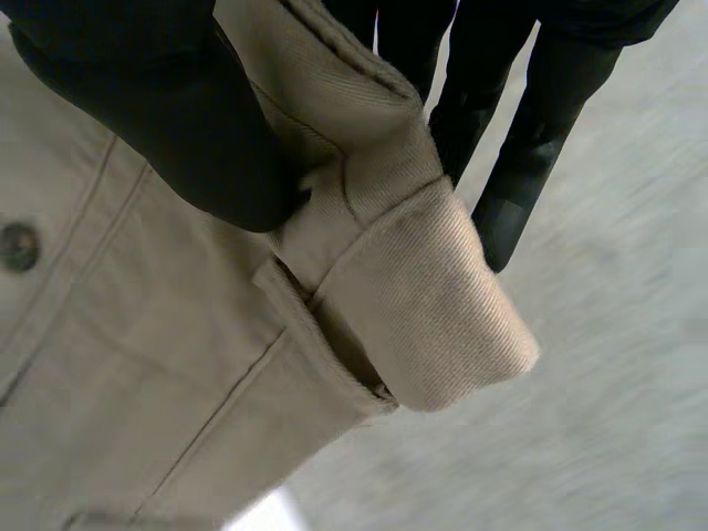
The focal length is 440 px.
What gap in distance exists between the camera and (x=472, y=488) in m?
0.595

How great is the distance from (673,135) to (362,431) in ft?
1.936

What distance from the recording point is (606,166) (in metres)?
0.593

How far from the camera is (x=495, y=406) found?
1.958ft

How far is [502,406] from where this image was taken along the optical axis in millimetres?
595

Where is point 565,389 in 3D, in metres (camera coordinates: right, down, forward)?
(0.290, 0.172, 0.582)

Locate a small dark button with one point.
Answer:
(17, 246)

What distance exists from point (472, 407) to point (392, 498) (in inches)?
6.84

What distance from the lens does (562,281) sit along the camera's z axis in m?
0.593

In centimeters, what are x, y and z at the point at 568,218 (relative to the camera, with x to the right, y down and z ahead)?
(30.0, -6.0, 59.8)

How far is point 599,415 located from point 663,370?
10.0cm

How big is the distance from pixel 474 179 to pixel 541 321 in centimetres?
21.9

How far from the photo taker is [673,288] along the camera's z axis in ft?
1.853

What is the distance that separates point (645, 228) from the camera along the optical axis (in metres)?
0.577

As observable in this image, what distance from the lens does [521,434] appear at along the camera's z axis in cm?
58.8
